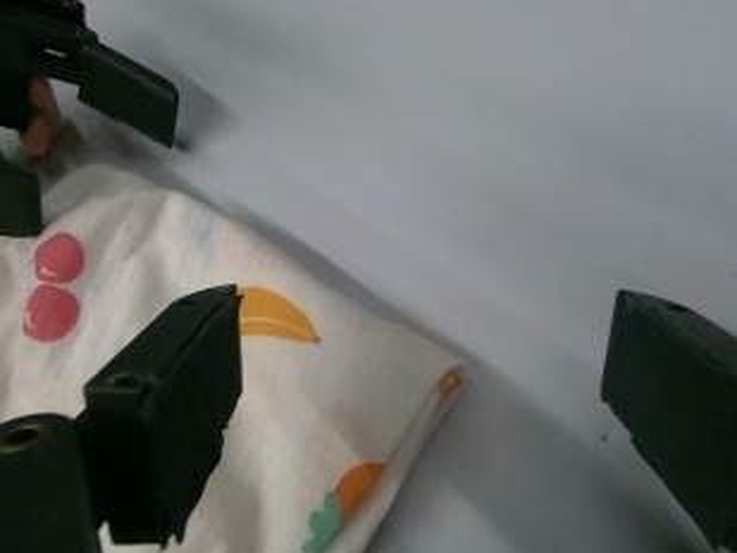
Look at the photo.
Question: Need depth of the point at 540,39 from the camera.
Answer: 6.4in

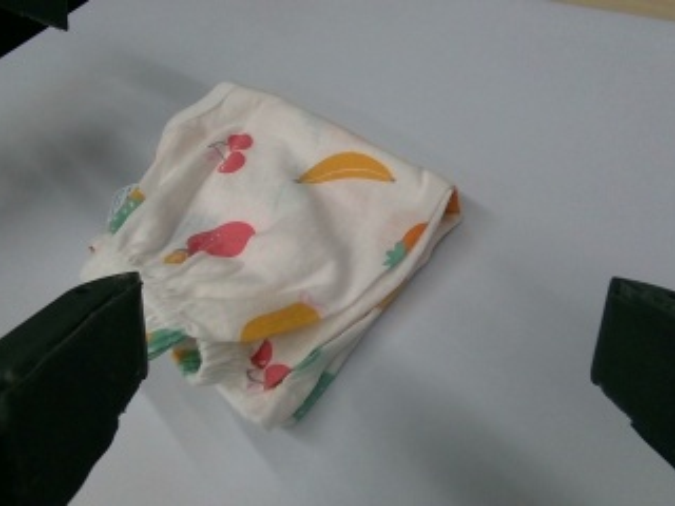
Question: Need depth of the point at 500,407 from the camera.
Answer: 6.1in

